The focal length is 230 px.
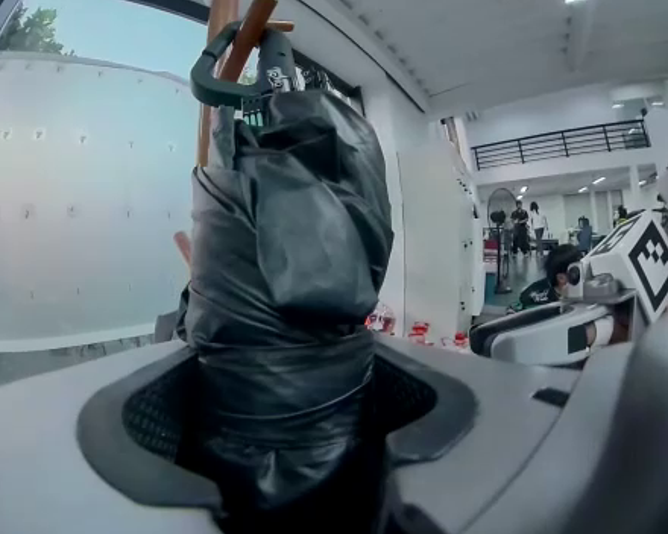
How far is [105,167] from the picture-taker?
0.549 m

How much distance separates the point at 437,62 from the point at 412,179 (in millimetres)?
1397

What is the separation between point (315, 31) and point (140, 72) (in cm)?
121.4

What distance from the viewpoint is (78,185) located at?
0.478 m

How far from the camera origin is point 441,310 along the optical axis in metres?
1.626

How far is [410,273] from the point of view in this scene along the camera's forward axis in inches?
68.97

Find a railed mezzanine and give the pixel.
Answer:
(554,147)

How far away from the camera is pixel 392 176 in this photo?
5.683 ft

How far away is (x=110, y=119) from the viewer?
513 mm

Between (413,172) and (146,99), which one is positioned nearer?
(146,99)

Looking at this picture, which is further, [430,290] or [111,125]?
[430,290]

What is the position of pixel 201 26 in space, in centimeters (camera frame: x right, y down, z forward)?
(-69.0, -137.3, 71.4)

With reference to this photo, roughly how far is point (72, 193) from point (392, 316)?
2.062m

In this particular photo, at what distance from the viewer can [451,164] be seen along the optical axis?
144.9 cm

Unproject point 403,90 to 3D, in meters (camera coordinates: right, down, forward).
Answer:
(0.782, -1.713, 1.899)

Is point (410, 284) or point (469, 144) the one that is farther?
point (469, 144)

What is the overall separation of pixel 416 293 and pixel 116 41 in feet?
7.792

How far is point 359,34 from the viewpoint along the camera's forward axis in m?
1.177

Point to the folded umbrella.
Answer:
(287, 232)
